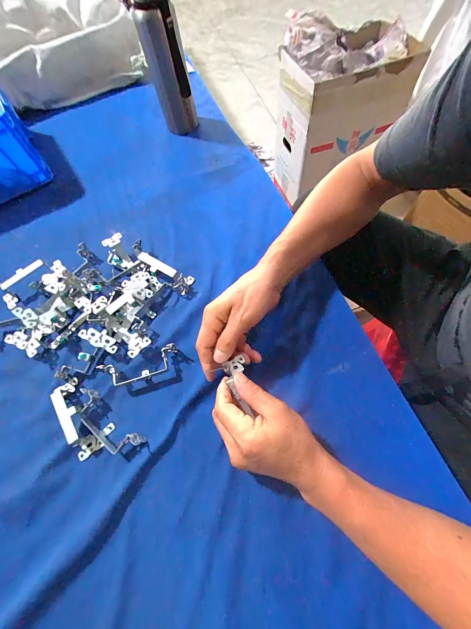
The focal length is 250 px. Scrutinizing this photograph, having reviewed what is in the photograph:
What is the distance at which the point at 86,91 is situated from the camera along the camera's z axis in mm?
660

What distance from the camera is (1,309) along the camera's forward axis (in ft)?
1.349

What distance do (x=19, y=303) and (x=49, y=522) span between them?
0.316 metres

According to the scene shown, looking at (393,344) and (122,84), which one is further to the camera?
(122,84)

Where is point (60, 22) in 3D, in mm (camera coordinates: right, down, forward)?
(-375, -623, 534)

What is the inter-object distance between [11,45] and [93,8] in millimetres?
205

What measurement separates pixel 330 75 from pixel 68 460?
1327 mm

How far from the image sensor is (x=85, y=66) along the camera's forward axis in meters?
0.595

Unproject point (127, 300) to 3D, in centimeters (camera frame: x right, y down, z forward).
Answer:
(-15.7, -2.0, 36.5)

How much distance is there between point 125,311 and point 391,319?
477 millimetres

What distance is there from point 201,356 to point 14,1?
0.799m

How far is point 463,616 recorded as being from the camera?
7.73 inches

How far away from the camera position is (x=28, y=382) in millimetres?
358

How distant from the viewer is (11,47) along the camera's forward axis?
0.568 meters

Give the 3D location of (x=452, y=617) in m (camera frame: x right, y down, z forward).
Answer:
(0.173, 0.241, 0.199)

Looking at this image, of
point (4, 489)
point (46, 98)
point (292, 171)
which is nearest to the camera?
point (4, 489)

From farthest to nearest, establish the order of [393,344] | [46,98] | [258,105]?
1. [258,105]
2. [46,98]
3. [393,344]

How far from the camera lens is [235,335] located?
0.291m

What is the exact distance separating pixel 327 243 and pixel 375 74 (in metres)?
0.786

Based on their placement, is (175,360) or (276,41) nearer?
(175,360)

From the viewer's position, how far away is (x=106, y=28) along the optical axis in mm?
622

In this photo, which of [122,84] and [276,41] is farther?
[276,41]

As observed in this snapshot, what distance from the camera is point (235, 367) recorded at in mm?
311
